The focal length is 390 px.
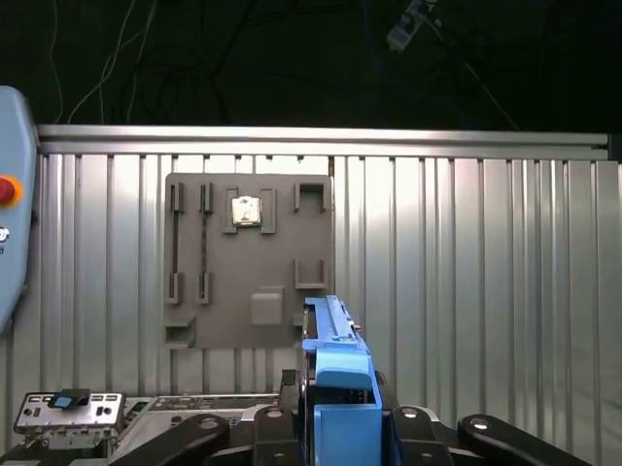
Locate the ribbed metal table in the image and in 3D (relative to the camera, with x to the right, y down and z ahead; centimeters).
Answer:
(466, 292), at (20.5, 7.2, 50.4)

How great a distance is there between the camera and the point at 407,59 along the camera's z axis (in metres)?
1.341

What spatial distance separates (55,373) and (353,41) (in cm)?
129.7

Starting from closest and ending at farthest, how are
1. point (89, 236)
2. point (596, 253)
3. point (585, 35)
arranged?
point (89, 236) → point (596, 253) → point (585, 35)

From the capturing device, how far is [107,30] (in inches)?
51.22

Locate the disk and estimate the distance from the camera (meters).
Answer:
(335, 354), 0.128 meters

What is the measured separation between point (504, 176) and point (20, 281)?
0.613 metres

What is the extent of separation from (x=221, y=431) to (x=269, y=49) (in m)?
1.410

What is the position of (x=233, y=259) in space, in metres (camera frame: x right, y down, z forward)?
(-0.096, 0.027, 0.476)

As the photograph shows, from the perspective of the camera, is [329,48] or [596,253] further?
[329,48]

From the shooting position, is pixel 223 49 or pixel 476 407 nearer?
pixel 476 407

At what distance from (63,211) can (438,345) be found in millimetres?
506

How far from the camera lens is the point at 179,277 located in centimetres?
45.8

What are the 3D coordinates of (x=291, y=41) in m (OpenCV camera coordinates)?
(-0.069, -0.681, 1.321)

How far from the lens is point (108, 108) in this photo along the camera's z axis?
4.255ft

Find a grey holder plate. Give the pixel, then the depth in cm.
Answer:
(234, 263), 47.6 cm

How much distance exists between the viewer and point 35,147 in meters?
0.448

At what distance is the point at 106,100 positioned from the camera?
129.7 cm

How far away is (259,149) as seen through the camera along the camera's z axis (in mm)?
490

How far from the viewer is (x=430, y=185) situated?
50.3 cm
